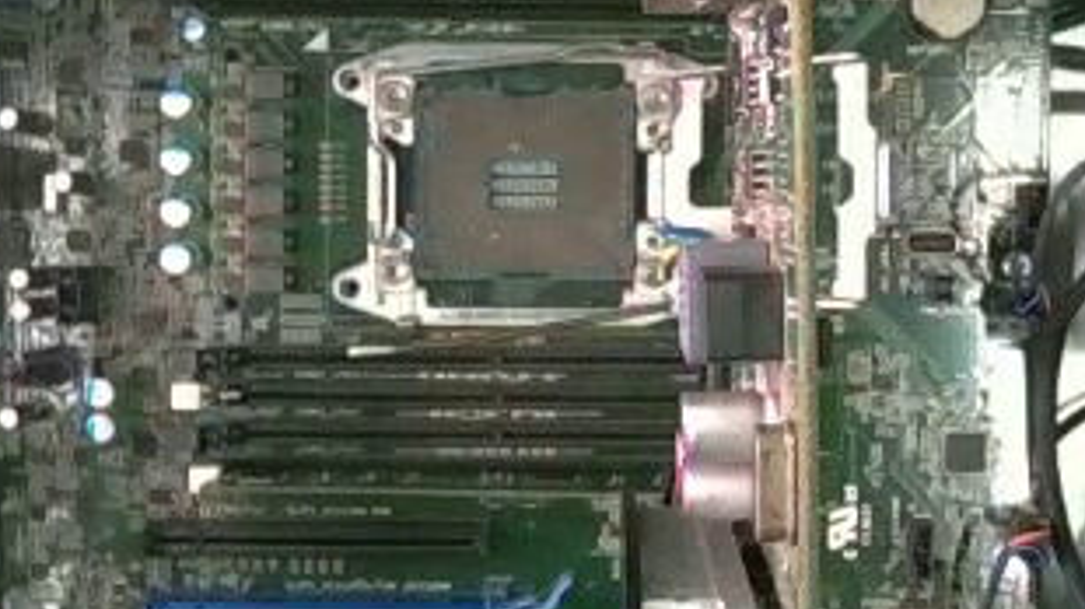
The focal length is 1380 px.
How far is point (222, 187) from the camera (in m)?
0.369
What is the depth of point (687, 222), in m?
0.363
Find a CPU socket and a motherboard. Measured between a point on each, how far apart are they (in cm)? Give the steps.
CPU socket: pixel (526, 162), depth ≈ 36.9 cm
Motherboard: pixel (309, 159), depth ≈ 36.9 cm
Offset in the image plane ≈ 5.8 cm
Depth offset = 36.9 − 36.9 = 0.0 cm
Total distance = √(offset in the image plane² + depth offset²) = √(5.8² + 0.0²) = 5.8 cm
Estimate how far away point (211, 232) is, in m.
0.369
